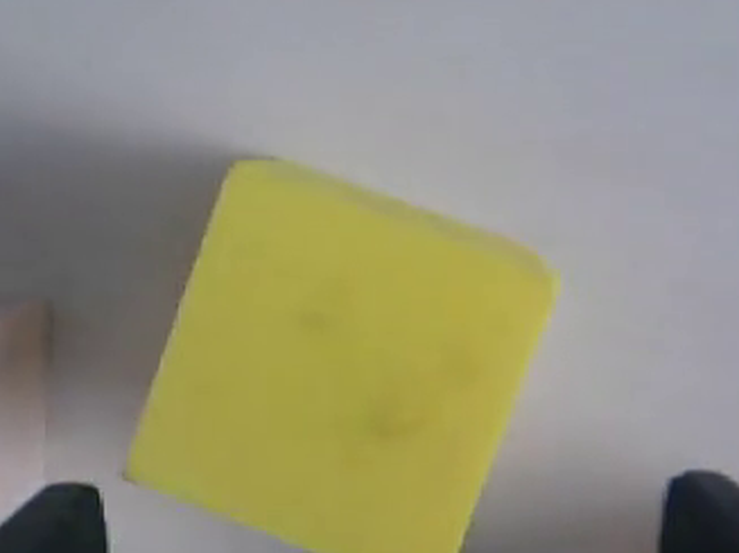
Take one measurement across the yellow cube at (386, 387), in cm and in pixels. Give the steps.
Actual size ≈ 5.9 cm
Endpoints: (179, 309), (500, 430)
Apparent size = √((500 − 179)² + (430 − 309)²) = 343 px
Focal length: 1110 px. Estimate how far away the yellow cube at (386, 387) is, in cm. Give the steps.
Distance = focal length × actual size / apparent size = 1110 × 5.9 / 343 = 19.1 cm
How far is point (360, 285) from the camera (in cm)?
19.0
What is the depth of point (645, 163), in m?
0.244
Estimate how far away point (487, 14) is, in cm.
24.4
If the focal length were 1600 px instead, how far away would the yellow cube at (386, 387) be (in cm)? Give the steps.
Distance = focal length × actual size / apparent size = 1600 × 5.9 / 343 = 27.5 cm
